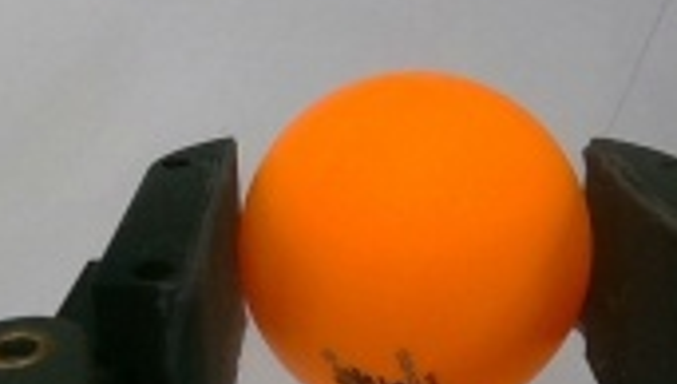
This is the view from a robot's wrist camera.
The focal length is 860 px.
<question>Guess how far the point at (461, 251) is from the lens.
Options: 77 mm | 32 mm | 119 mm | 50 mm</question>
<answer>77 mm</answer>
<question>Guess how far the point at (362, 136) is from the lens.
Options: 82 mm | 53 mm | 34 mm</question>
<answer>82 mm</answer>
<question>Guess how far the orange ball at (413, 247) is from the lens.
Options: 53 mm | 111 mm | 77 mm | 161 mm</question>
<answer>77 mm</answer>
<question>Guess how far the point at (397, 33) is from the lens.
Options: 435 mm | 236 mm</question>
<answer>236 mm</answer>
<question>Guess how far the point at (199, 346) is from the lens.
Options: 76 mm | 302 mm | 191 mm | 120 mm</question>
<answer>76 mm</answer>
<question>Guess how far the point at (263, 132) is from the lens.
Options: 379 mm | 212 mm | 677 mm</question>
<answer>212 mm</answer>
